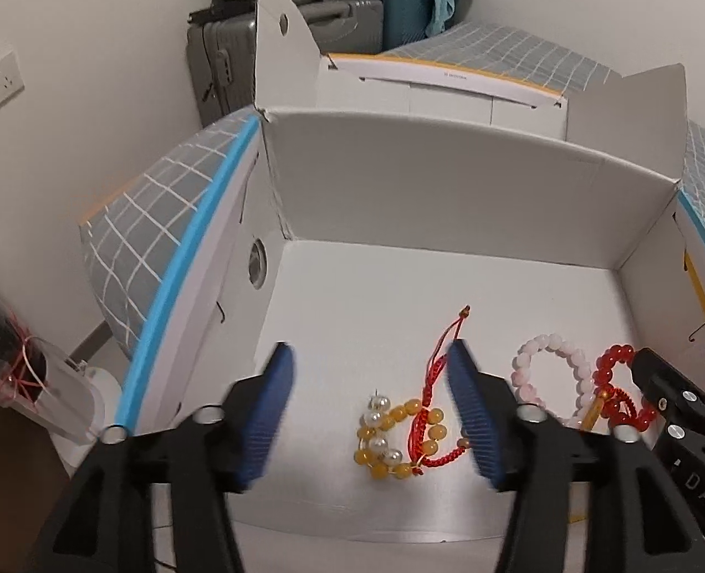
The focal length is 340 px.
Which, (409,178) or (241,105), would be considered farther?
(241,105)

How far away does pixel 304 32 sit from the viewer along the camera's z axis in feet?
0.861

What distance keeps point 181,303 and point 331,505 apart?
0.143 meters

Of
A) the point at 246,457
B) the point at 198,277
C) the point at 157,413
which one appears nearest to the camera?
the point at 246,457

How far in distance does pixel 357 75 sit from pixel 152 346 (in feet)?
1.288

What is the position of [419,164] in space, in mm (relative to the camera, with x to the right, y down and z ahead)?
(43, -79, 210)

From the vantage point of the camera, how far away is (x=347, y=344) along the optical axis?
232 mm

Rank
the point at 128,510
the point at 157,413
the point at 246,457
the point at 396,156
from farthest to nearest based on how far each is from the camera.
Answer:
the point at 396,156 > the point at 157,413 > the point at 246,457 > the point at 128,510

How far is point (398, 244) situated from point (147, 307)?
0.221 metres

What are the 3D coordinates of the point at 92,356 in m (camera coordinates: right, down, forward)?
(-0.780, 0.218, 0.786)

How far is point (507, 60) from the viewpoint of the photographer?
0.726 meters

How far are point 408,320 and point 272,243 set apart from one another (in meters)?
0.116

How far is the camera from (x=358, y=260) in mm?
272

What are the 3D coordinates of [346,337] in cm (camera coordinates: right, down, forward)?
(-0.5, 3.6, 23.5)

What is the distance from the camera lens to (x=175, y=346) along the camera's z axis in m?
0.120

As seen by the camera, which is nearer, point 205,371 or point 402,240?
point 205,371

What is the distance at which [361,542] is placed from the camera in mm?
161

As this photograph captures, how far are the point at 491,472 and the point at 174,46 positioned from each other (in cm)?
87.9

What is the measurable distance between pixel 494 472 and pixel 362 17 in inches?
34.82

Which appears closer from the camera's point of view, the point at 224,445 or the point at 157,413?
the point at 224,445

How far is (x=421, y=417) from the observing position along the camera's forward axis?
0.198m

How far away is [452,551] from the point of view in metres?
0.154

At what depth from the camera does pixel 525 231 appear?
9.66 inches
